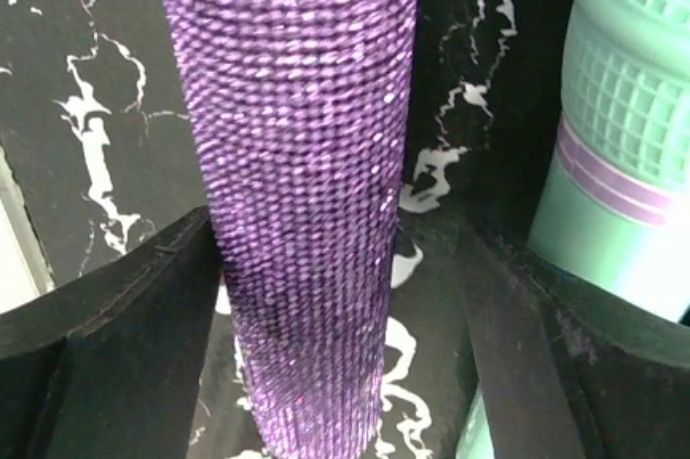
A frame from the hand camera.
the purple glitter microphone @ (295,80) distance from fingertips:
6 centimetres.
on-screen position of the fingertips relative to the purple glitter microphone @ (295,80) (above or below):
Below.
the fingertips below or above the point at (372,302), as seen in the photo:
Above.
